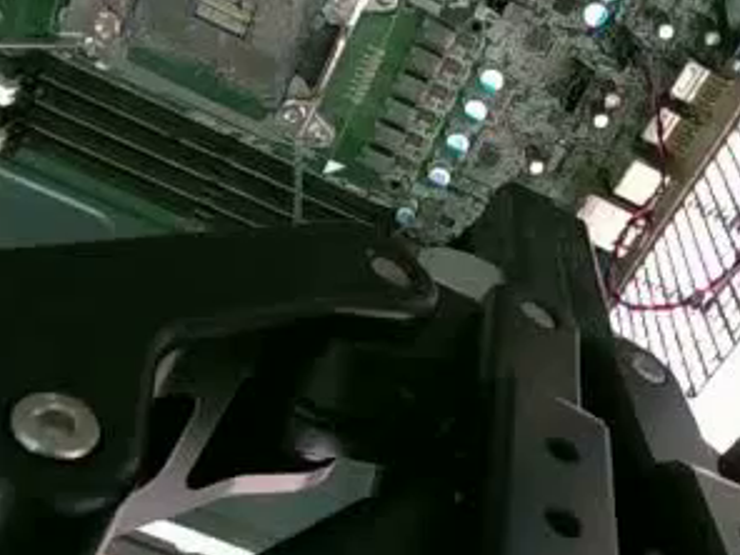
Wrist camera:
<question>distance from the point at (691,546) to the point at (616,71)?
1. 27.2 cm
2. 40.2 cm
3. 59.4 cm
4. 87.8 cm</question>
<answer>1</answer>
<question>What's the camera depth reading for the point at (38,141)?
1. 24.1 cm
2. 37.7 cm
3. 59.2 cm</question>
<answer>2</answer>
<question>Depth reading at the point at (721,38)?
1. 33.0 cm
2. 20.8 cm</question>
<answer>1</answer>
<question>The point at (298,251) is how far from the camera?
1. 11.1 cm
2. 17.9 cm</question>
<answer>1</answer>
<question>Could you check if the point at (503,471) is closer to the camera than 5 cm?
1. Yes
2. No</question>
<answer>2</answer>
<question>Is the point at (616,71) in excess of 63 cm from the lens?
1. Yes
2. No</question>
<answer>2</answer>
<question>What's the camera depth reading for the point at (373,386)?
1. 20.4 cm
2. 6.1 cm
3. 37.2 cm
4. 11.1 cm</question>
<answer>4</answer>
